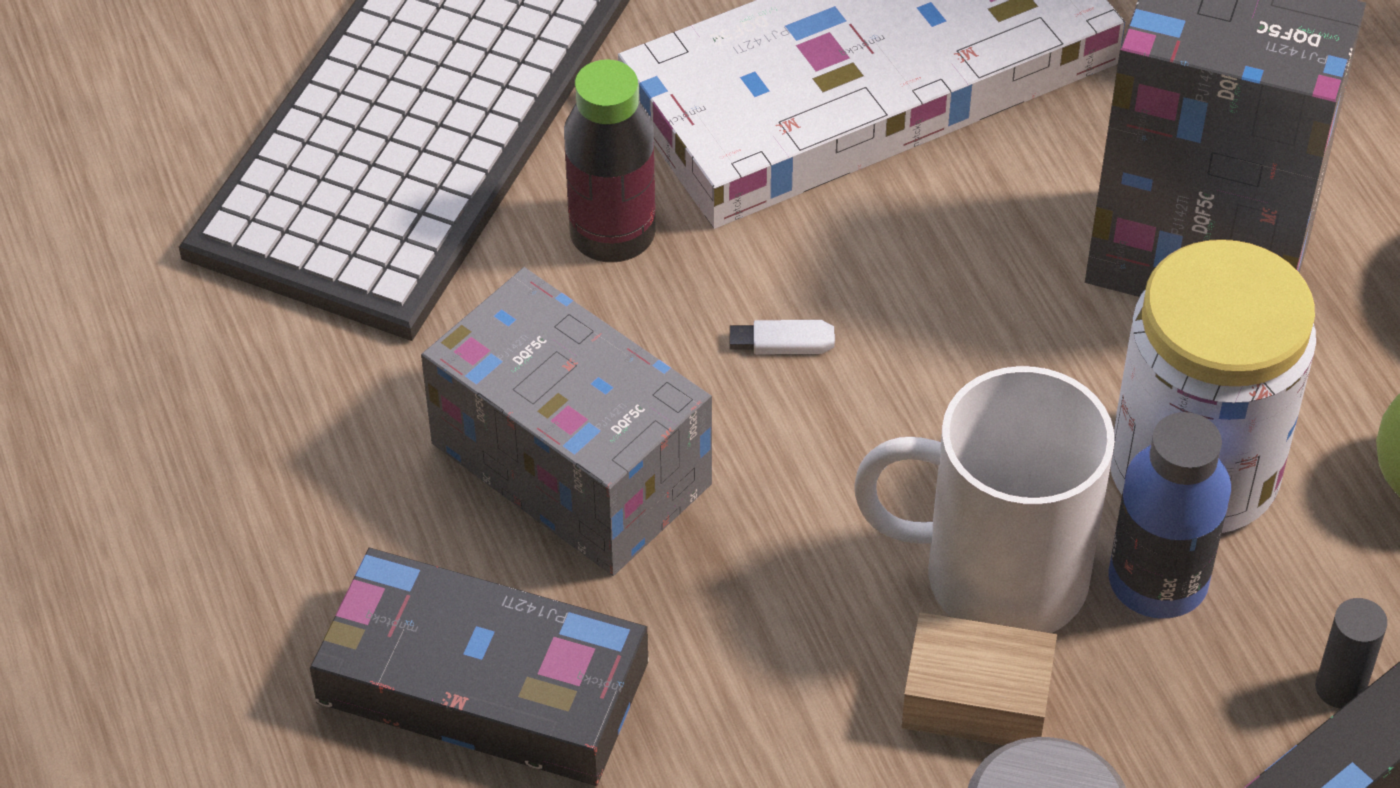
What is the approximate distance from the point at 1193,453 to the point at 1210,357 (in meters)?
0.04

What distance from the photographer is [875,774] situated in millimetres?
1353

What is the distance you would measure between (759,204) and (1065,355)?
17.6 cm

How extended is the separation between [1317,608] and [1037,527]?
0.17 meters

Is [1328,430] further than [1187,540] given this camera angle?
Yes

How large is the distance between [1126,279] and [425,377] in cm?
35.3

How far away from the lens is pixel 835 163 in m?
1.56

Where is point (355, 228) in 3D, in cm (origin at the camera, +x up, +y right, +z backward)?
(8.3, -17.2, -152.5)

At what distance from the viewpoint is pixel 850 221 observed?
1550 mm

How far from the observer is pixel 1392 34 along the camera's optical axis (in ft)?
5.34

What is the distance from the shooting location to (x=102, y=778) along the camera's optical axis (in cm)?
135.3

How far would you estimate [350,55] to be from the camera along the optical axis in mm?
1598

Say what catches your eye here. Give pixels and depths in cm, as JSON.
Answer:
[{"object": "cylinder", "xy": [1351, 651], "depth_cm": 133.7}]

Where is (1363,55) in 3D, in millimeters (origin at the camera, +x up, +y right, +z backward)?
(179, 351, -1619)

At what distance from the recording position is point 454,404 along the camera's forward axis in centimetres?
141.8

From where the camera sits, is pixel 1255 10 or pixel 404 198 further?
pixel 404 198

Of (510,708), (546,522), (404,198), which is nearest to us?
(510,708)

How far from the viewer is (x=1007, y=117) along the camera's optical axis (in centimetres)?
159.3
